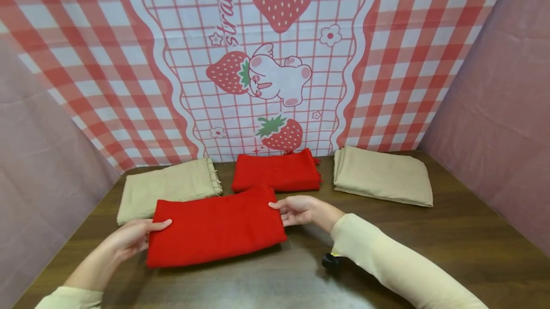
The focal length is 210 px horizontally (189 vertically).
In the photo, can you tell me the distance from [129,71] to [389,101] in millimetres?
656

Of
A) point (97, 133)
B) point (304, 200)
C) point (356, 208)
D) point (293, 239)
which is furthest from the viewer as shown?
point (97, 133)

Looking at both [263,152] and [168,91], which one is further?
[263,152]

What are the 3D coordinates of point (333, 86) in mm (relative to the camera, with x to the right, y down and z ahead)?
(164, -194, 538)

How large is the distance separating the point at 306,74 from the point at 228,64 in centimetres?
19.0

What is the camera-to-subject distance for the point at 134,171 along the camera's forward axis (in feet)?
2.229

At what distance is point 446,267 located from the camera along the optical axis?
0.394m

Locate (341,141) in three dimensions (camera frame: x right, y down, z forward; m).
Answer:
(0.228, -0.043, 0.670)

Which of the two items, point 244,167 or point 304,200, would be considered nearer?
point 304,200

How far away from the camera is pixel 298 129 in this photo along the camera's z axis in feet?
2.078

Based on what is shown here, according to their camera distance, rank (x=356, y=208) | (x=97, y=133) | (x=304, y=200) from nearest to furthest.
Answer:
(x=304, y=200)
(x=356, y=208)
(x=97, y=133)

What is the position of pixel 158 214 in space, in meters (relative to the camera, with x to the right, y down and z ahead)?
(-0.234, 0.141, 0.438)

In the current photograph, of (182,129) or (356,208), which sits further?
(182,129)

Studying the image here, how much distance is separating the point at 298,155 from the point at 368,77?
29.4cm

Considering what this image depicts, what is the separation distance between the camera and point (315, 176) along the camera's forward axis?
0.564 m

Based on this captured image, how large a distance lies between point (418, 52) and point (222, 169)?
2.096 ft

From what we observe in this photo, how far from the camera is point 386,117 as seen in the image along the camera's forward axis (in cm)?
61.4

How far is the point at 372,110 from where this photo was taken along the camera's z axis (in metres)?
0.593

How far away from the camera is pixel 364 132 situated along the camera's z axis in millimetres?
641

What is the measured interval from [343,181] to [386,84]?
0.300 m

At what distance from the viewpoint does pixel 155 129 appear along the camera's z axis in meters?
0.586

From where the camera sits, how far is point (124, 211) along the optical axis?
504 mm

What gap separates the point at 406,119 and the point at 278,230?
1.727 ft
